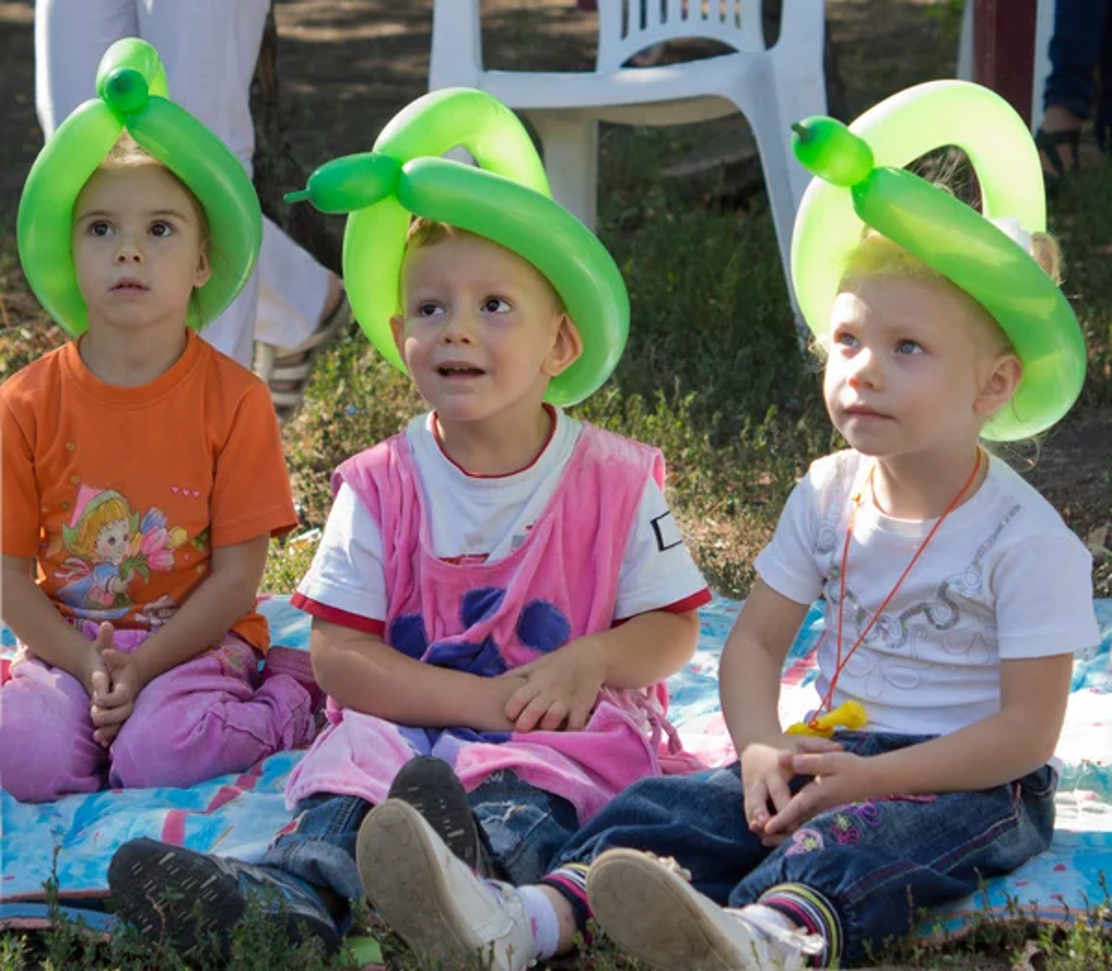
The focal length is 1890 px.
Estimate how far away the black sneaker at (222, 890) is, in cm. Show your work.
Edge pixels: (108, 880), (340, 939)
True size across the view ≈ 31.7 cm
Size in the image = √((340 − 108)² + (939 − 880)²) = 239 px
Depth = focal length × true size / size in the image = 1890 × 31.7 / 239 = 250.7 cm
